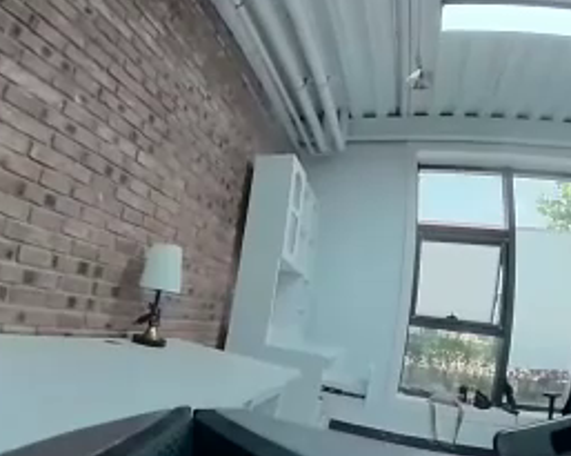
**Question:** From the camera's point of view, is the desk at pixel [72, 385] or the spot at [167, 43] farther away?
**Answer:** the spot at [167, 43]

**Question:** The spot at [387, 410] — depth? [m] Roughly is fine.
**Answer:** That's 2.6 m.

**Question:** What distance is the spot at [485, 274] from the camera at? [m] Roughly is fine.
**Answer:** The camera is 3.1 m from the spot at [485, 274].

